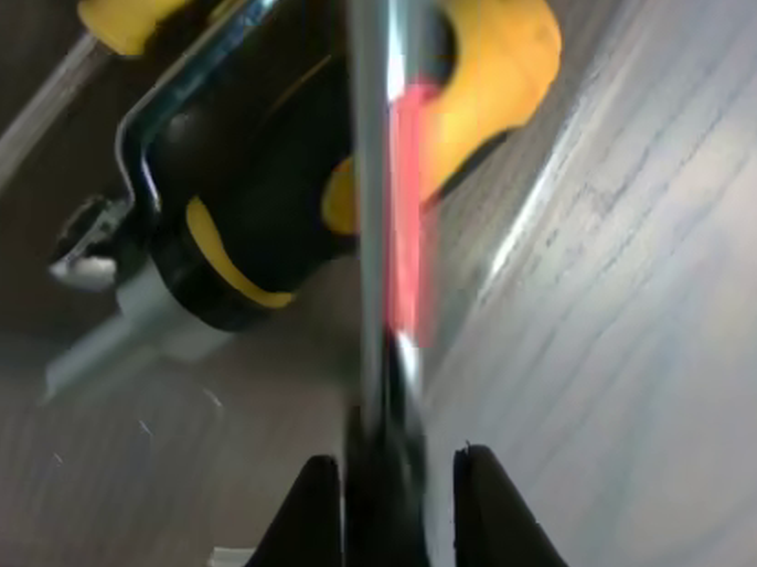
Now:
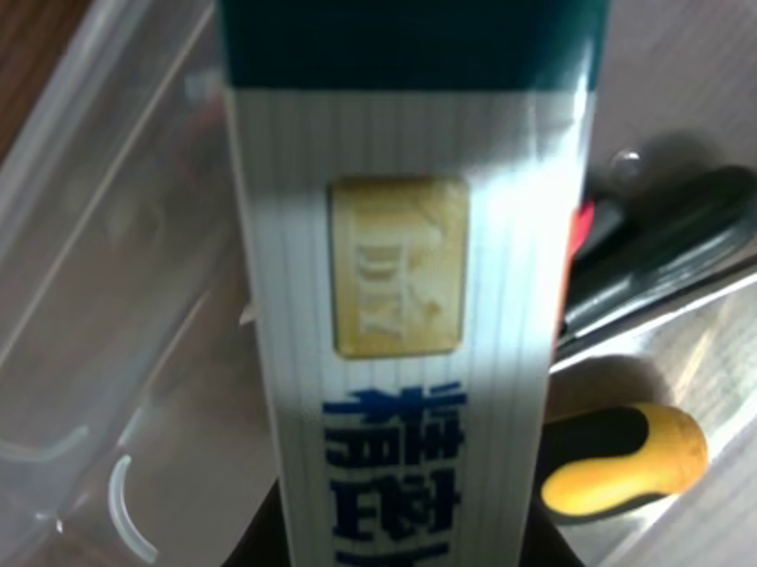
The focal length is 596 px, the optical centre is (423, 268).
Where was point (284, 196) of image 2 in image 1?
out of view
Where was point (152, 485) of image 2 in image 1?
out of view
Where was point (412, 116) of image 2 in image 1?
out of view
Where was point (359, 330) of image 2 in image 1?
moved
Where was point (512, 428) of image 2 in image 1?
moved
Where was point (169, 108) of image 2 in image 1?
out of view
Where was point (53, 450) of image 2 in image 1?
out of view
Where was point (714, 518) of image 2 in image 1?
[620, 198]
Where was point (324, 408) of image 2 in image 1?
moved
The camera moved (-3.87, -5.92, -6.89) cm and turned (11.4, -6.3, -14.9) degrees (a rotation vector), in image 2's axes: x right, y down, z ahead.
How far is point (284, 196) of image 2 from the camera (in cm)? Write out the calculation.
Same point in image 1: out of view, so can't triangulate
Depth ≈ 4.8 cm
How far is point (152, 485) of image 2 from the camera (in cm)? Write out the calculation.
Same point in image 1: out of view, so can't triangulate
Depth ≈ 20.1 cm
